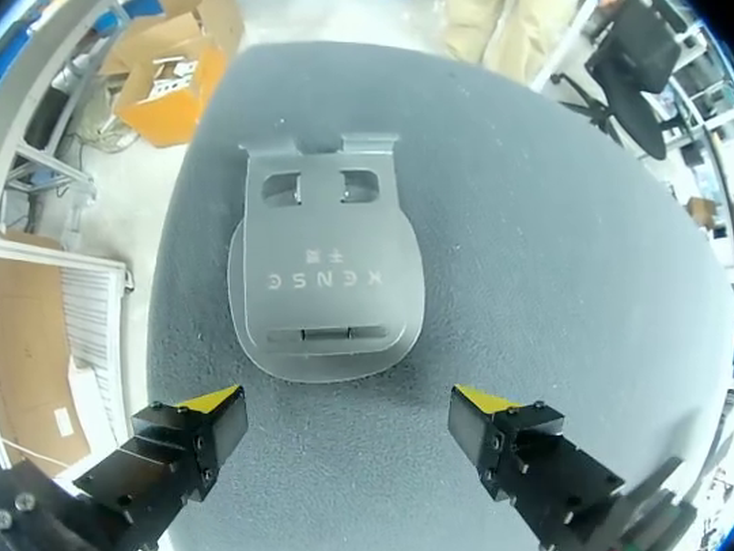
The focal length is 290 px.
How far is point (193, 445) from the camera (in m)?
0.064
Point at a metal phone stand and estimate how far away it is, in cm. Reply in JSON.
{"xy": [325, 290], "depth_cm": 10.2}
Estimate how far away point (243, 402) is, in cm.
10.3
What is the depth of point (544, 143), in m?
0.132
